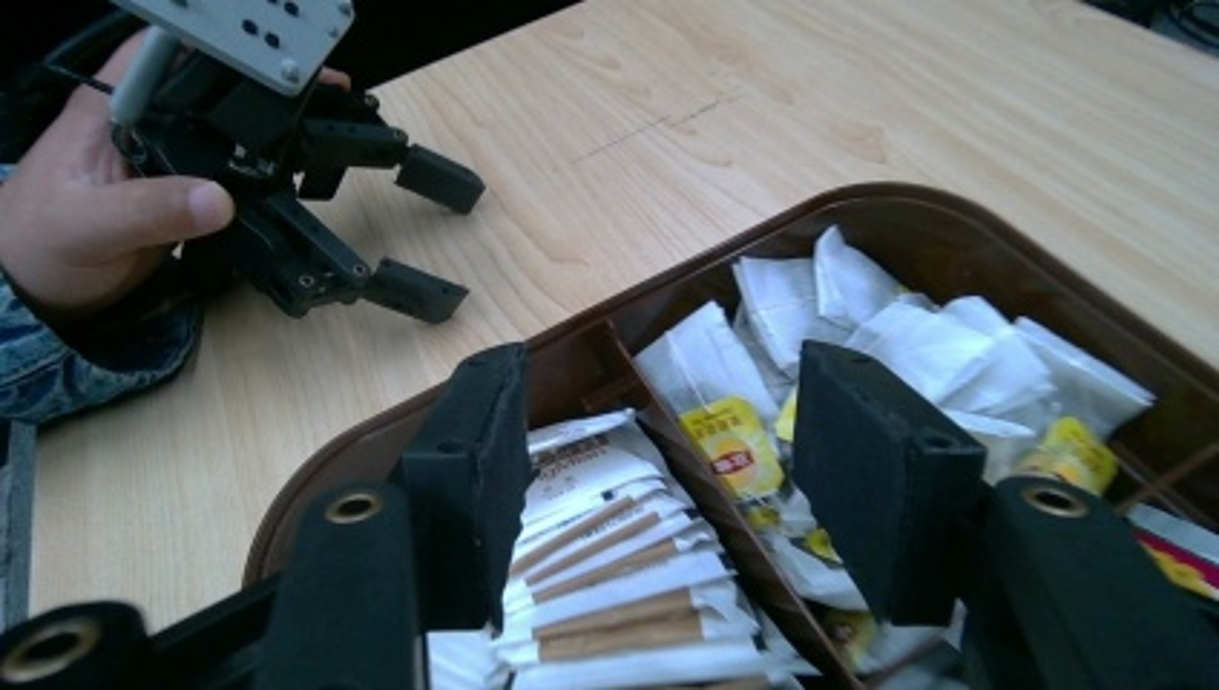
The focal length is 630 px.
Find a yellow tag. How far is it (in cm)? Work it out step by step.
Location: (723, 424)
Edges: (710, 406), (768, 492)
Size in pixels = √((768 - 710)² + (492 - 406)²) = 104 px
True size ≈ 3.2 cm
Distance = focal length × true size / size in pixels = 630 × 3.2 / 104 = 19.4 cm
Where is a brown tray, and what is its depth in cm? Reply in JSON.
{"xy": [941, 242], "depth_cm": 21.8}
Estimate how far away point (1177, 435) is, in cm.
17.5
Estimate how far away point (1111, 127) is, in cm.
30.8
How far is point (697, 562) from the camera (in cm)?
17.6
